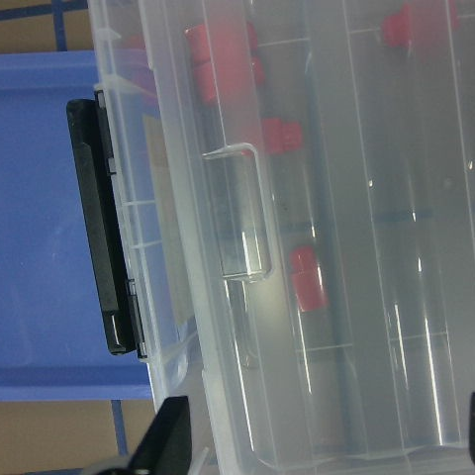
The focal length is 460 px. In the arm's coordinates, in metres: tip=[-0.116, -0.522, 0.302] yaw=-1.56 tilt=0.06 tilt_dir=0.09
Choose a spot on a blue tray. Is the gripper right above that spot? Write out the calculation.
Blue tray: at (39, 343)
Going straight down, the gripper lands at: (308, 280)
Error right in the image ~ -0.279 m
Error up in the image ~ -0.063 m
Image right, in the arm's axes = (cos(yaw), sin(yaw)) = (cos(-1.56), sin(-1.56)) = (0.011, -1.000)
Image up, in the arm's axes = (-sin(yaw), cos(yaw)) = (1.000, 0.011)
Move = error right * image right + error up * image up = -0.279 * (0.011, -1.000) + (-0.063) * (1.000, 0.011) = (-0.066, 0.278) m
Goal = tip + move = (-0.116, -0.522) + (-0.066, 0.278) = (-0.182, -0.244) m
Length of the move = sqrt((-0.066)**2 + 0.278**2) = 0.286 m
Lined up (within 0.02 m)? 0.286 >= 0.02, so no
